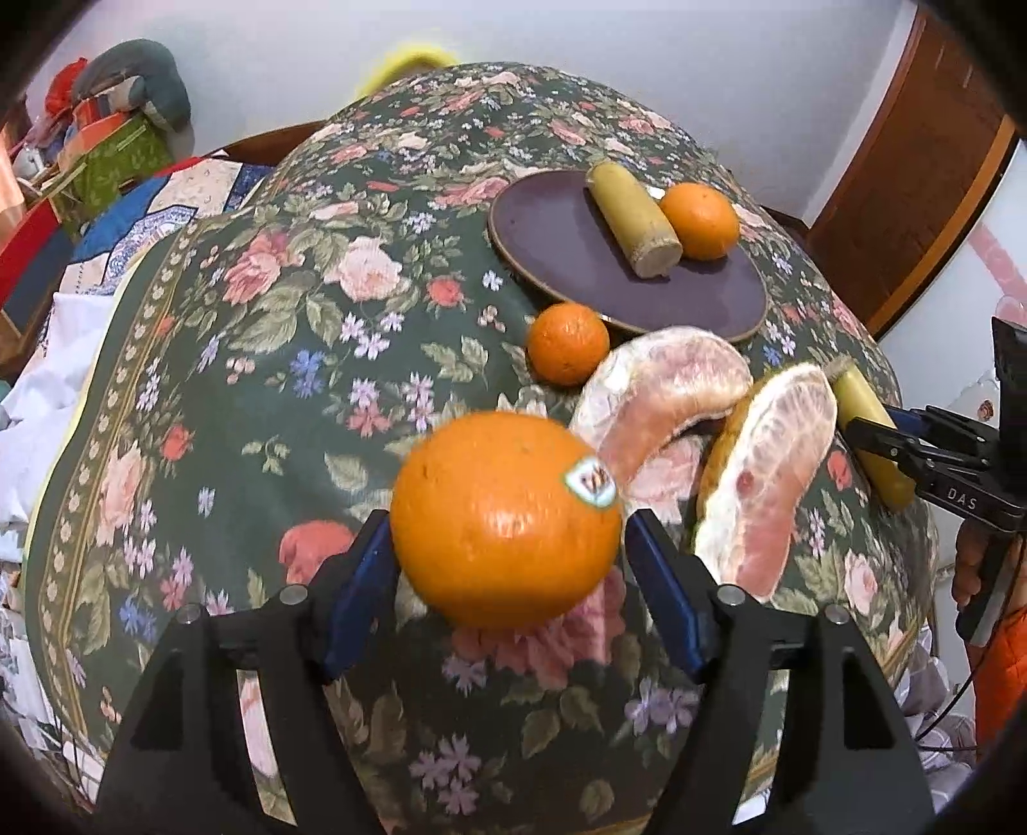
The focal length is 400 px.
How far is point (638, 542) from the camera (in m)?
0.098
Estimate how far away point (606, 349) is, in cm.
16.9
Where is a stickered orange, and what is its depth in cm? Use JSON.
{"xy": [508, 521], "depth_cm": 8.4}
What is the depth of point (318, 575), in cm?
7.7
